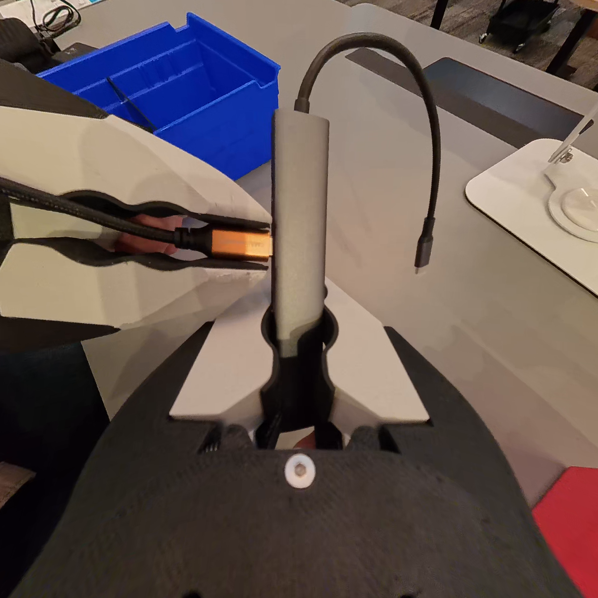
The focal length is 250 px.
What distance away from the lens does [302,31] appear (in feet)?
1.699

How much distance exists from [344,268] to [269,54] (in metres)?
0.499

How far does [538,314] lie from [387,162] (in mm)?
253

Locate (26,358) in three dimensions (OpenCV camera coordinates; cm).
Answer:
(-30.8, 6.8, 28.4)

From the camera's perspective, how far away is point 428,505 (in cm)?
4.5

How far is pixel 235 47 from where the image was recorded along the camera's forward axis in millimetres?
307

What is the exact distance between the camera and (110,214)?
0.091 m

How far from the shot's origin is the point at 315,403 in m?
0.104

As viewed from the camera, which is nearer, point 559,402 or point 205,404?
point 205,404

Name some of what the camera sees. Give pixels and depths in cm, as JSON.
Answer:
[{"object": "upright grey metal hub", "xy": [299, 207], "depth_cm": 9.1}, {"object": "blue plastic bin", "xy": [207, 106], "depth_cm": 25.1}, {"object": "orange plug", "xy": [241, 244], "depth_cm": 8.7}, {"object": "bare grey tabletop", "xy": [372, 194], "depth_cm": 32.4}, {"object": "table", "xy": [404, 323], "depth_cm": 25.1}]

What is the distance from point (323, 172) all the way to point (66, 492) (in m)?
0.380

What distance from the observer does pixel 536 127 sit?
0.351m

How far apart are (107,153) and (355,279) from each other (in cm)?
23.4

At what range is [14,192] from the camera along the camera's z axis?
7.5cm

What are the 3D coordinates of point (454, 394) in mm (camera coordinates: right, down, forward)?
(43, 26, 69)

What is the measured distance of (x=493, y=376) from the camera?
0.225 m

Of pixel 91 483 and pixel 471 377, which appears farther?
pixel 471 377

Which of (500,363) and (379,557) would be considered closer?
(379,557)
